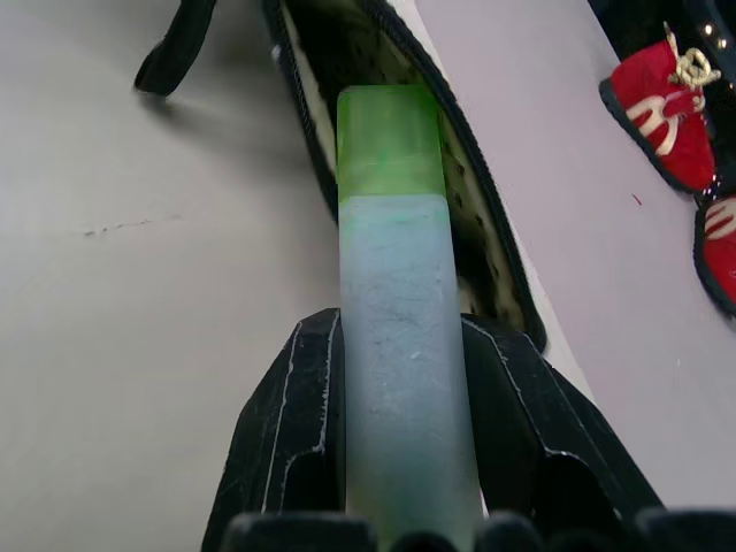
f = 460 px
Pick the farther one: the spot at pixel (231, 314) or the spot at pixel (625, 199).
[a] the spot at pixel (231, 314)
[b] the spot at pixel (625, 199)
b

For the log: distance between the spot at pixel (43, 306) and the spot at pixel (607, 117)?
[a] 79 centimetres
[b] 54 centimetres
b

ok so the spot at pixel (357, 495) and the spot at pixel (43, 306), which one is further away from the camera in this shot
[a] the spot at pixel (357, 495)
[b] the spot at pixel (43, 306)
b

